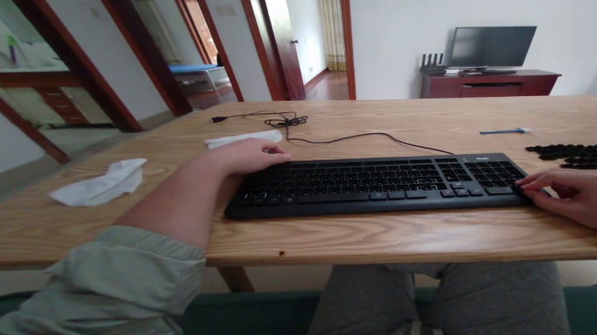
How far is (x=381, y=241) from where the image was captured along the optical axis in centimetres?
26.3

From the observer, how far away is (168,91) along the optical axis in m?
3.030

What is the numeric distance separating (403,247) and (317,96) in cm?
484.6

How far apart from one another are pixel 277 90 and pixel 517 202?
9.597 ft

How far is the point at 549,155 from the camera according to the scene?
34.0 cm

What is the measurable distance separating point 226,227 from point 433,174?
29.2 cm

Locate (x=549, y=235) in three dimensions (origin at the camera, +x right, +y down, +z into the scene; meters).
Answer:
(0.272, 0.102, 0.212)

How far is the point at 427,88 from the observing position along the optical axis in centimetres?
203.4

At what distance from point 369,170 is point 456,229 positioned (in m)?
0.166

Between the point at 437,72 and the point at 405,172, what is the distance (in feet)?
7.572

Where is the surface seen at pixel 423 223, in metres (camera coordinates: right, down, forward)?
(0.149, 0.090, 0.274)

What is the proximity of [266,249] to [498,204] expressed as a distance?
0.963 ft

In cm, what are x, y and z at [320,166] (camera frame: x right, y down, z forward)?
(3.8, -0.2, 40.8)

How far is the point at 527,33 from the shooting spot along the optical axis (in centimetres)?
163.4

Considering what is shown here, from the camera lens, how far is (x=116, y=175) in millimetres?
512

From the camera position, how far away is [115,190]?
0.470 metres

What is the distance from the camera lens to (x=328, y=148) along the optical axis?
50.4 centimetres

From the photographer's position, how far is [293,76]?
308.0 centimetres
